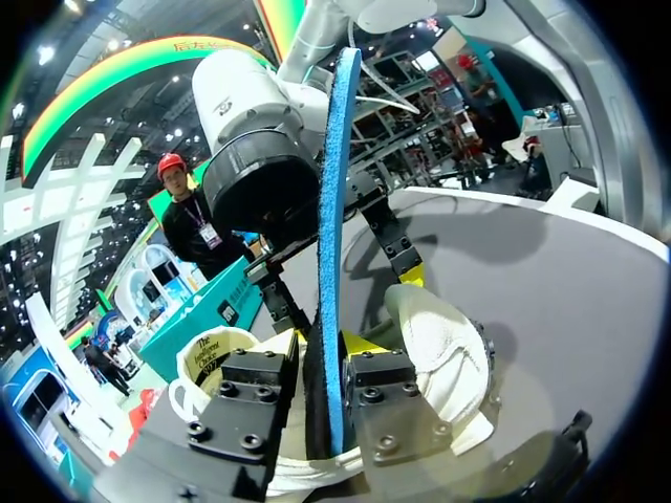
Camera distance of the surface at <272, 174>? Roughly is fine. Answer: Approx. 11 centimetres.
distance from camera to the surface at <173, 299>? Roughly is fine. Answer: Approx. 449 centimetres.
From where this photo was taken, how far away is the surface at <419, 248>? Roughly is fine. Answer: Approx. 37 centimetres.
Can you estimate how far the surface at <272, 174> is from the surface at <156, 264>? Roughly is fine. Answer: Approx. 616 centimetres.
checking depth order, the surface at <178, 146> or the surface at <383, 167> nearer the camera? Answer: The surface at <383, 167>.
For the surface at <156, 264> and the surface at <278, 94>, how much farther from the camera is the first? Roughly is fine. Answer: Approx. 428 centimetres.
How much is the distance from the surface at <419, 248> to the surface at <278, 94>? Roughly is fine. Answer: Approx. 33 centimetres.
